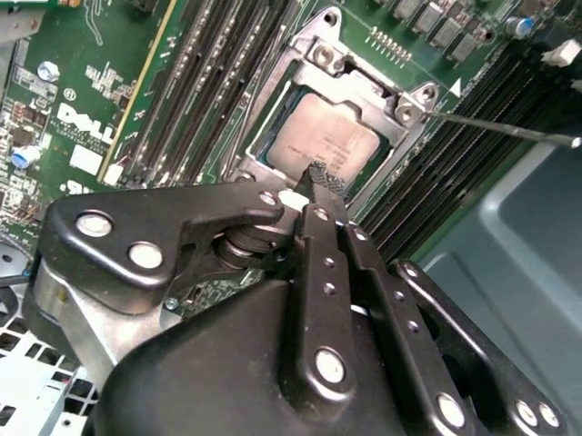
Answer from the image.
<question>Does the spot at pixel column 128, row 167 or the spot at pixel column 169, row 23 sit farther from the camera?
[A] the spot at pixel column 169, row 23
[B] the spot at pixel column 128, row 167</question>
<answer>B</answer>
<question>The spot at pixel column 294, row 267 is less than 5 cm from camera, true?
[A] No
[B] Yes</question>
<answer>A</answer>
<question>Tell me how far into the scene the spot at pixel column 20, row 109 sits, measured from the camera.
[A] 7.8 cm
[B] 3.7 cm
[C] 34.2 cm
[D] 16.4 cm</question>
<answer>D</answer>
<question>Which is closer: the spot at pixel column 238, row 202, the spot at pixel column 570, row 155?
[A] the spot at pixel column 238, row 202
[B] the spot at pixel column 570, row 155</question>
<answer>A</answer>
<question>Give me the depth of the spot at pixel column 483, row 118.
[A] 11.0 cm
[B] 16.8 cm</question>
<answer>B</answer>
